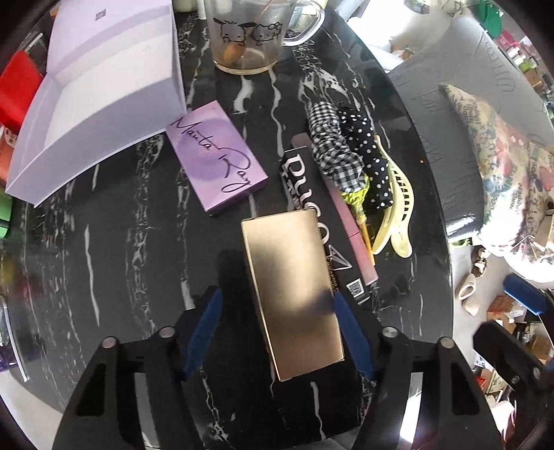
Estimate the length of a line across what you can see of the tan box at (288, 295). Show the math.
Physical size ≈ 4.4 cm
Edges: (255, 302), (331, 287)
Size in pixels = √((331 - 255)² + (302 - 287)²) = 77 px
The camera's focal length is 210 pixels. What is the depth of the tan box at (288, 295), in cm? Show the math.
Depth = focal length · physical size / size in pixels = 210 · 4.4 / 77 = 12.0 cm
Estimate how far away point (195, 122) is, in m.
0.15
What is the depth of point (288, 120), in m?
0.17
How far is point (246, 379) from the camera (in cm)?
13.9
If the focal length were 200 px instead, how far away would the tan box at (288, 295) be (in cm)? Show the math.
Depth = focal length · physical size / size in pixels = 200 · 4.4 / 77 = 11.4 cm
